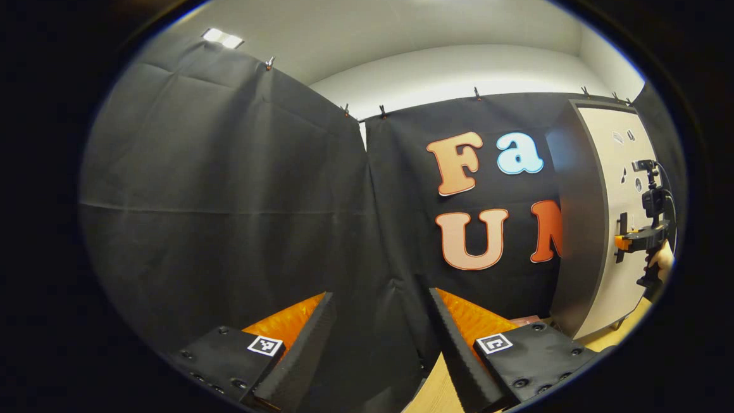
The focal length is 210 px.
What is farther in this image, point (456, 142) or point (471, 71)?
point (471, 71)

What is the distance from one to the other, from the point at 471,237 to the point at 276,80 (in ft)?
3.559

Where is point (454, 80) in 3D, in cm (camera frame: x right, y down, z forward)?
(78.3, -131.9, 140.0)

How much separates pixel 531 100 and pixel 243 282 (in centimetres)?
149.5

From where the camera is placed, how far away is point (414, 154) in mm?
1015

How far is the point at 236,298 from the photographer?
331mm

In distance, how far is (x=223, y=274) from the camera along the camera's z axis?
0.324 meters

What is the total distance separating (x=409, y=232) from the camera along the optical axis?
3.273 feet

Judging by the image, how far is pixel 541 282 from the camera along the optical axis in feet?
2.034

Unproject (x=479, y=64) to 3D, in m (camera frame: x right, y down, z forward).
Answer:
(1.048, -1.534, 1.240)

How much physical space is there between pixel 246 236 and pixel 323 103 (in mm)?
712

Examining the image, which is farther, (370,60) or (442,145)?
(370,60)

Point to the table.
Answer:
[432, 394]

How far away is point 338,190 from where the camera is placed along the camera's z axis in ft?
2.584

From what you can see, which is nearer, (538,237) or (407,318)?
(538,237)

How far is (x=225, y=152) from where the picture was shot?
0.372m

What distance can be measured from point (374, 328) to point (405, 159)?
0.973 meters

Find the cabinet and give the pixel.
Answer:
(573,223)

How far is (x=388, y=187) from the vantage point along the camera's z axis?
41.34 inches
